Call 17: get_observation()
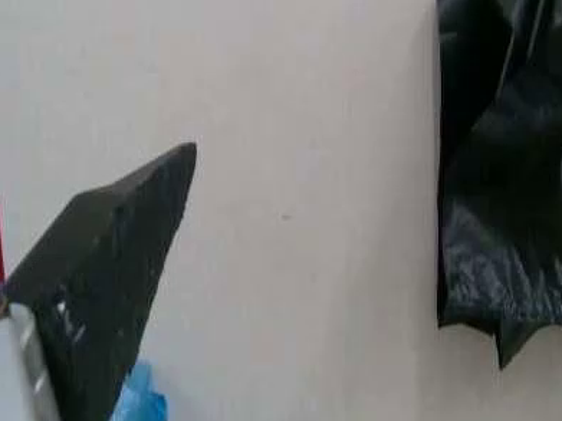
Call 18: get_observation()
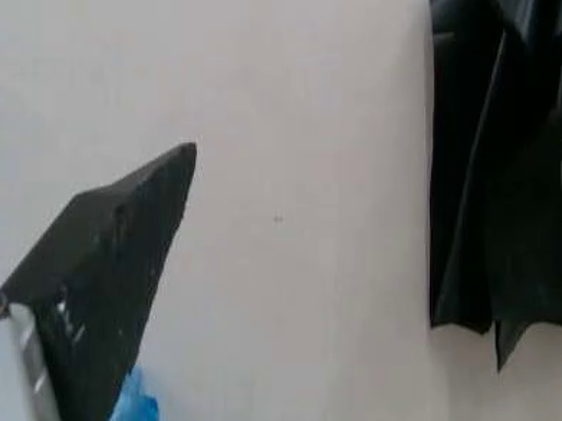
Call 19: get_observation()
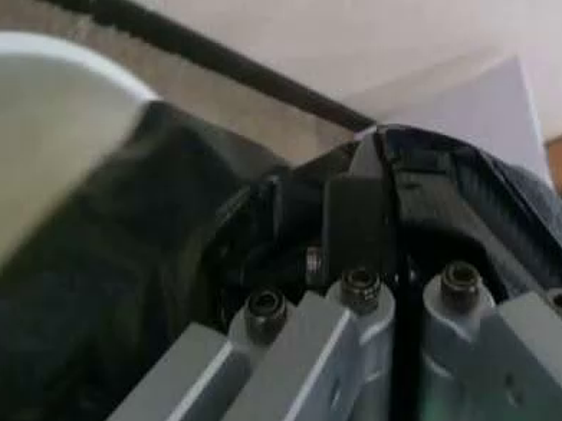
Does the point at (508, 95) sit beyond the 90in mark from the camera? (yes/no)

no

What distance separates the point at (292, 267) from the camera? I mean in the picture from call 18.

approximately 22.5in

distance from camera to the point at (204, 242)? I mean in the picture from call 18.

approximately 23.0in

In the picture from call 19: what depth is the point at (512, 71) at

approximately 37.9in

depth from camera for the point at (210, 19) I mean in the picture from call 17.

approximately 21.0in

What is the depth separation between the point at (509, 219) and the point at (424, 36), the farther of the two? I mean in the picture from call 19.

approximately 28.4in

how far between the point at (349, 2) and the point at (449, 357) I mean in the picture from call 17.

approximately 13.3in

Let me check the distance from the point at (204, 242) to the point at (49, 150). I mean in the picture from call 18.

approximately 8.0in

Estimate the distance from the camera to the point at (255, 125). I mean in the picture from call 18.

approximately 21.4in

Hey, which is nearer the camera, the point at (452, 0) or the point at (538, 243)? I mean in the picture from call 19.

the point at (538, 243)

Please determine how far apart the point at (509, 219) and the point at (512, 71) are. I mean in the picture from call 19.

approximately 38.4in

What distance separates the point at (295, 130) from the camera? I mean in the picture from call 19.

approximately 37.3in

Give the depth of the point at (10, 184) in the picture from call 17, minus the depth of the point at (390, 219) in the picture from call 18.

3.4in

